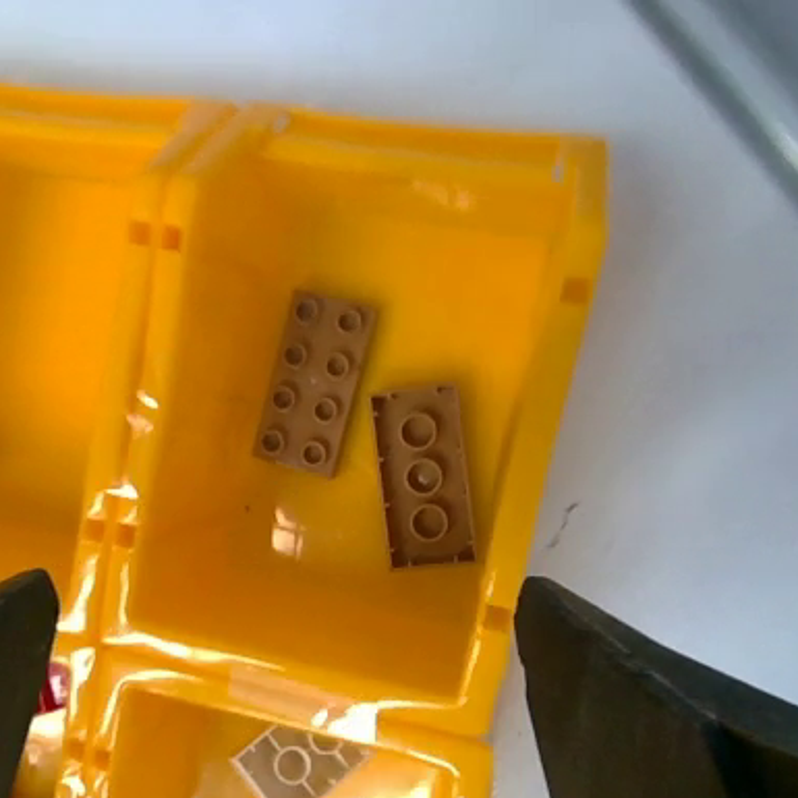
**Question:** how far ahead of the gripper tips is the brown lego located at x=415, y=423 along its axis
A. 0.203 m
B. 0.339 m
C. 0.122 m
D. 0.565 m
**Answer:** C.

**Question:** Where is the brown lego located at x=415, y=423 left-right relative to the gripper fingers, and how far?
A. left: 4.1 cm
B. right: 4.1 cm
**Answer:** B.

